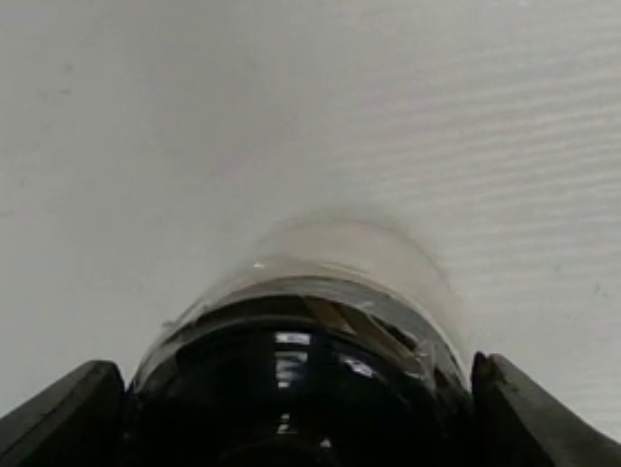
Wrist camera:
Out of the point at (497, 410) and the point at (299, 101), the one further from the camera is the point at (299, 101).
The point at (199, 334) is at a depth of 12.7 centimeters.
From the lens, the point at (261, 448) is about 11.1 centimeters away.
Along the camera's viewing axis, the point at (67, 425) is 12.0 centimeters out.
